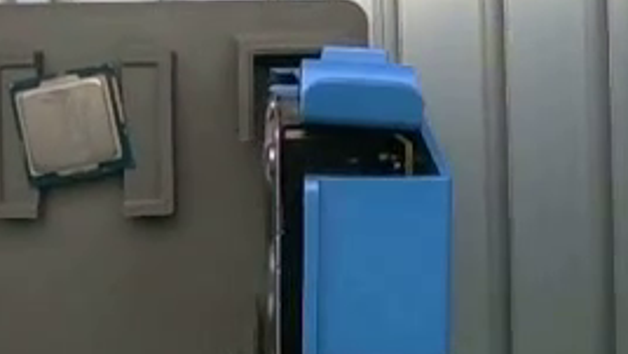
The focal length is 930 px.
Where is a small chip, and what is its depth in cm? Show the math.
Position in the image: (69, 113)
Edges: (62, 76), (82, 177)
Span in the image = √((82 − 62)² + (177 − 76)²) = 103 px
Physical span ≈ 3.6 cm
Depth = focal length × physical span ÷ span in the image = 930 × 3.6 ÷ 103 = 32.5 cm
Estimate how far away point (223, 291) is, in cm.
33.5
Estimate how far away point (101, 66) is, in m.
0.33
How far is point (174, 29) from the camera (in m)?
0.33
